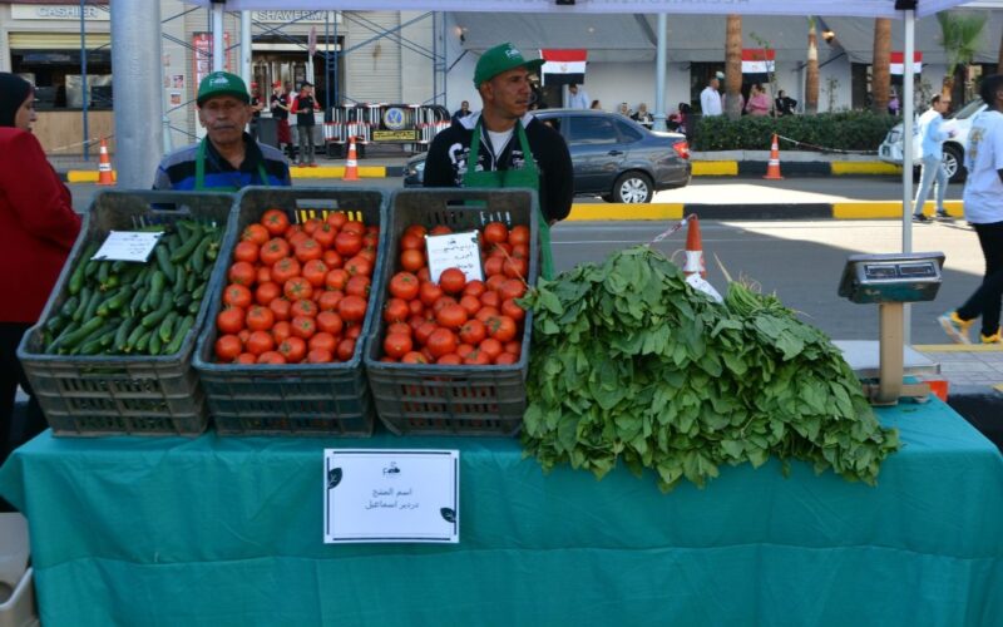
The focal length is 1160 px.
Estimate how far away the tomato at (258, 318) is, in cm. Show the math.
Opposite edges: (245, 318), (274, 318)
Real span ≈ 9.0 cm
Span in pixels = 274 - 245 = 29 px
Distance = focal length · real span / span in pixels = 1160 · 9.0 / 29 = 360.0 cm
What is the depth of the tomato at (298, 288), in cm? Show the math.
Opposite edges: (282, 288), (313, 288)
Real span ≈ 9.8 cm
Span in pixels = 313 - 282 = 31 px
Distance = focal length · real span / span in pixels = 1160 · 9.8 / 31 = 366.7 cm
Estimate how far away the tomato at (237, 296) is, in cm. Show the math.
Opposite edges: (223, 296), (252, 296)
Real span ≈ 9.5 cm
Span in pixels = 252 - 223 = 29 px
Distance = focal length · real span / span in pixels = 1160 · 9.5 / 29 = 380.0 cm
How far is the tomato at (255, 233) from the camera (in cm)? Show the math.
Opposite edges: (241, 236), (270, 236)
Real span ≈ 9.6 cm
Span in pixels = 270 - 241 = 29 px
Distance = focal length · real span / span in pixels = 1160 · 9.6 / 29 = 384.0 cm
